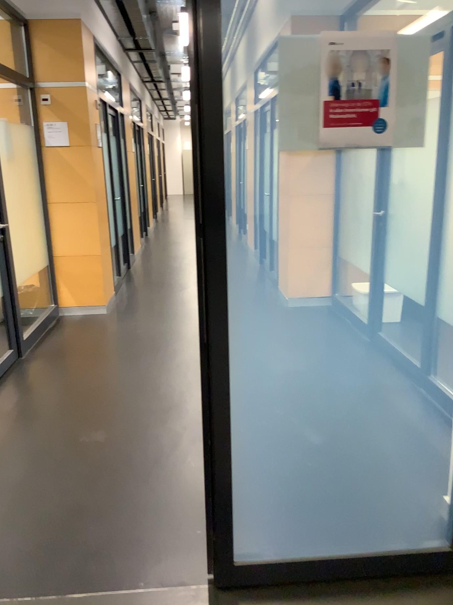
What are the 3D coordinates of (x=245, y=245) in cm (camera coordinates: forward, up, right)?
(151, 17, 6)

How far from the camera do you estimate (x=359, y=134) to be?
4.63ft

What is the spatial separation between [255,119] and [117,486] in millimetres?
1741

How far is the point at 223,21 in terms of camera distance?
1.35m

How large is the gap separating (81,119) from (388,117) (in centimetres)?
382

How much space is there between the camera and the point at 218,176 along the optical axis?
4.75 ft

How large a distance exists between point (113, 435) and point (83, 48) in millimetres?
3442

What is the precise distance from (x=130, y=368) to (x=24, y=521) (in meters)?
1.62

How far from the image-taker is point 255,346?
1.59m

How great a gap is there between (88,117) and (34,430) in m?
2.89

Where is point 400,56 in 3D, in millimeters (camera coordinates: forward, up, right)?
(1374, 654, 463)

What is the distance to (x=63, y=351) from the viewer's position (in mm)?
4087

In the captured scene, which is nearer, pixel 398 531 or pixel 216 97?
pixel 216 97

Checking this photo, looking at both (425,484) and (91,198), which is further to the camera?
(91,198)

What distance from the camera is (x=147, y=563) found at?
1.93 m

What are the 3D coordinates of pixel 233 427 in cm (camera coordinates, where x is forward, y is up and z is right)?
(163, -39, 2)

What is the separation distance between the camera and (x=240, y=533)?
5.71 ft

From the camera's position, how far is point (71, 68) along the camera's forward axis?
457 cm

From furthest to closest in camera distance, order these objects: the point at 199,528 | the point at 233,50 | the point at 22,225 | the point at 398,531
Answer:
the point at 22,225, the point at 199,528, the point at 398,531, the point at 233,50

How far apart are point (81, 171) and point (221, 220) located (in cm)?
364

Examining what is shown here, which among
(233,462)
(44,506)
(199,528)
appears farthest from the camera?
(44,506)

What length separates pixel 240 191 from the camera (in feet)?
4.83
